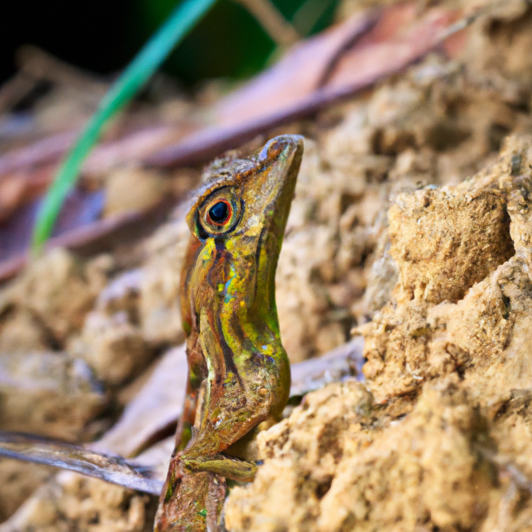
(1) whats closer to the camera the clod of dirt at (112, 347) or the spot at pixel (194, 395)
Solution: The spot at pixel (194, 395)
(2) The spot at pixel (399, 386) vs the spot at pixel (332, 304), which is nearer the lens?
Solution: The spot at pixel (399, 386)
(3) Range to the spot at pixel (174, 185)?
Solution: About 11.7 cm
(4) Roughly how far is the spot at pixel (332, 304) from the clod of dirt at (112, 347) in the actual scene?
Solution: About 3.2 cm
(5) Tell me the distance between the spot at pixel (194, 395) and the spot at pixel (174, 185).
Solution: About 5.8 cm
